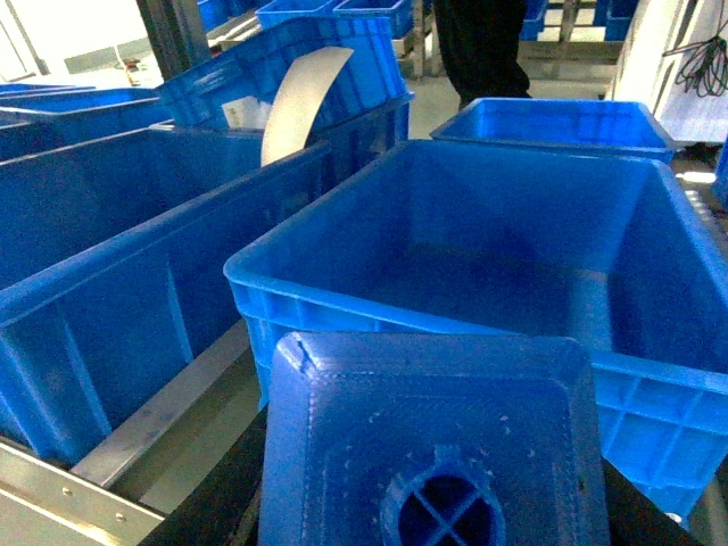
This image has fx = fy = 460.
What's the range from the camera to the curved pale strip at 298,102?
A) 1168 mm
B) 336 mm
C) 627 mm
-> C
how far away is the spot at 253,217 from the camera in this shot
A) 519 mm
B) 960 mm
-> A
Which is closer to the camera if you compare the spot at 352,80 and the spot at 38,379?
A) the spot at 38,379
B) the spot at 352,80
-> A
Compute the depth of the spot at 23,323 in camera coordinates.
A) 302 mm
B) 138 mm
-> A
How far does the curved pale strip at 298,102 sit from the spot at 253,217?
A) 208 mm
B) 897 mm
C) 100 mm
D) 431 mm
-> A
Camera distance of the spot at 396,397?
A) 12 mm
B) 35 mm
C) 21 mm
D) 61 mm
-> D
